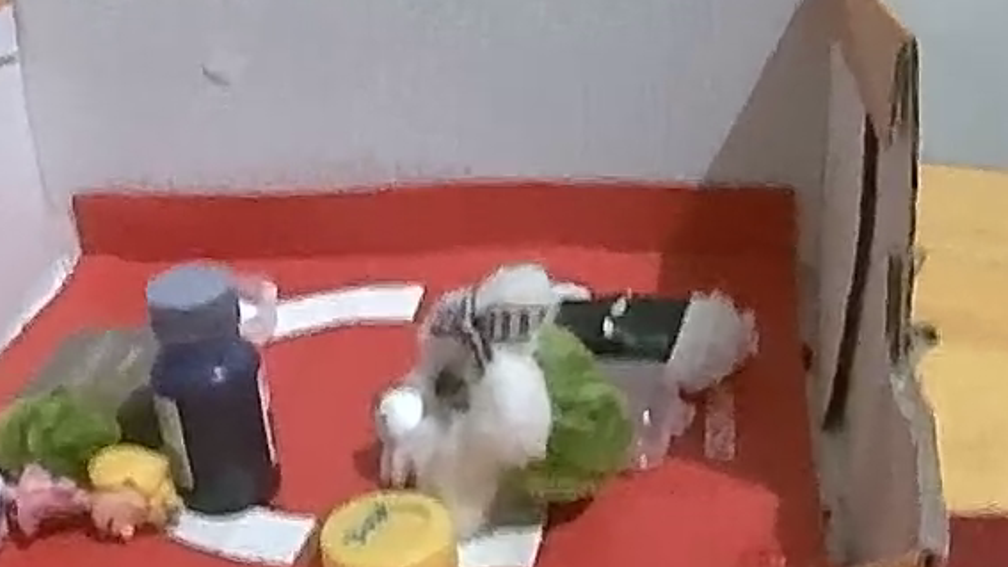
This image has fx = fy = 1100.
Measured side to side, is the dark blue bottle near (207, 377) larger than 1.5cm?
Yes
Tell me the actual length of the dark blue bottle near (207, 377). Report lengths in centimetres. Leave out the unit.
6.0
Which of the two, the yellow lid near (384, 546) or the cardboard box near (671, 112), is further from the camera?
cardboard box
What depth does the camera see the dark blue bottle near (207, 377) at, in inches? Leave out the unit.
9.7
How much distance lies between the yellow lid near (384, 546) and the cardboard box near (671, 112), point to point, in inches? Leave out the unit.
7.0
